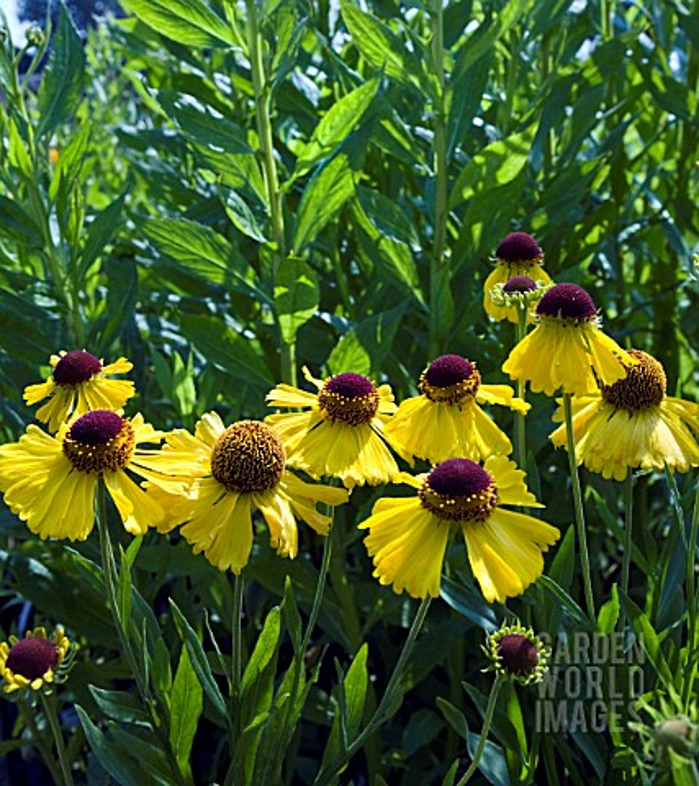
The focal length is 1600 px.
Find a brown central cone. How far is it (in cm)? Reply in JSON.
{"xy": [248, 457], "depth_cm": 41.9}
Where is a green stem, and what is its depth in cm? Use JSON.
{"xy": [578, 508], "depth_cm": 42.6}
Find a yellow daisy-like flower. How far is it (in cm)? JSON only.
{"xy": [465, 514], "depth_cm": 40.4}
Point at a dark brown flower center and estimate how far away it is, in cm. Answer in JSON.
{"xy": [459, 492], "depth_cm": 40.1}
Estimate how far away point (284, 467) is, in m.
0.43
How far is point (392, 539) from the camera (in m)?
0.41
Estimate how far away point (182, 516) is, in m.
0.42
